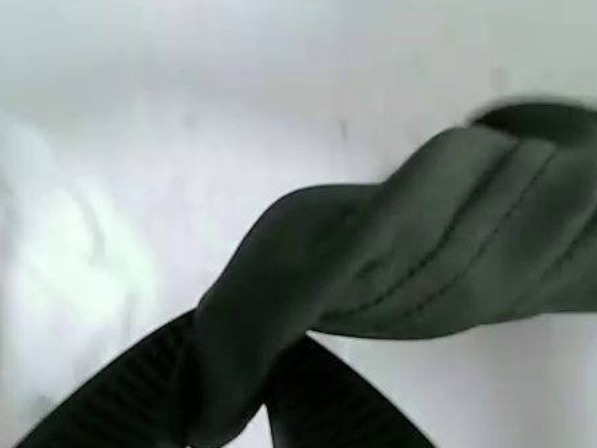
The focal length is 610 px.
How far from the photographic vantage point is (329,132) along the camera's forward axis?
0.831 ft

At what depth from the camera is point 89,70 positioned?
245mm

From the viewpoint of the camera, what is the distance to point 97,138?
0.250 metres

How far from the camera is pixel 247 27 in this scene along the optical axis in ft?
0.807

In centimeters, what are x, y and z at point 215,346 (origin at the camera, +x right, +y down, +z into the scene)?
(-1.7, 2.4, 12.0)

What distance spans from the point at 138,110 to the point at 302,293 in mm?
158

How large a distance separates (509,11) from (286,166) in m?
0.106

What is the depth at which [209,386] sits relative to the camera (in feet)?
0.390

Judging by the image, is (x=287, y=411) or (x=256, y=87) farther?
(x=256, y=87)

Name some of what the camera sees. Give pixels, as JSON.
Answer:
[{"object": "shirt", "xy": [438, 252]}]

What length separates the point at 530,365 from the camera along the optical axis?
0.271 m

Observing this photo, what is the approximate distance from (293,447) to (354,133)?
0.580 feet

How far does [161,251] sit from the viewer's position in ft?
0.845

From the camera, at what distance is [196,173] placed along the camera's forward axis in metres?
0.253

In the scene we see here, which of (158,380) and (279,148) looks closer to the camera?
(158,380)

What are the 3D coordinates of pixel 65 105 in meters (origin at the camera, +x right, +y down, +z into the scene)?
(-0.097, -0.049, 0.247)

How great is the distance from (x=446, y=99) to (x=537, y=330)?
0.343ft

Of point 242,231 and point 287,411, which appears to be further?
point 242,231
